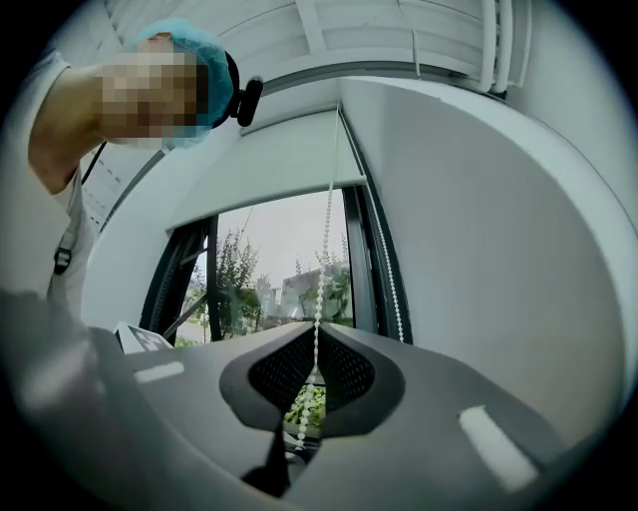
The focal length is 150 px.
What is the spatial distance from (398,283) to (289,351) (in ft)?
0.677

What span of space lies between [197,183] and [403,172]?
881 mm

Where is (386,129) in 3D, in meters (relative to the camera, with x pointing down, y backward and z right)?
(-0.196, -0.190, 0.106)

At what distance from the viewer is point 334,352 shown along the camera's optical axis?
0.082 m

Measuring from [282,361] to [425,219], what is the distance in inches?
6.96

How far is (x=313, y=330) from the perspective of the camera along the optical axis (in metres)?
0.097

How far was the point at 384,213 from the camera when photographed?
0.295 metres

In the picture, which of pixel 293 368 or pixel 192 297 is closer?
pixel 293 368

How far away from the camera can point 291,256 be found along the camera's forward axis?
0.566m

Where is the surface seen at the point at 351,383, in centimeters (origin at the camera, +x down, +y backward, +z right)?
(7.1, -6.6, 1.7)

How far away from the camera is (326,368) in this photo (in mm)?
88

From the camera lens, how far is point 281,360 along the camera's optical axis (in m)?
0.067

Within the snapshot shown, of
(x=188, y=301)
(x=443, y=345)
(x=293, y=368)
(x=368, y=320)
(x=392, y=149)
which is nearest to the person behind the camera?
(x=293, y=368)

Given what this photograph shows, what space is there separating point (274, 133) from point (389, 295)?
3.038ft

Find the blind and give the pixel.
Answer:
(264, 170)

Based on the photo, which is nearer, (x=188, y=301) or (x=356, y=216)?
(x=356, y=216)

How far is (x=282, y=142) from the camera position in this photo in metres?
0.578

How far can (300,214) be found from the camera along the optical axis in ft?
1.953
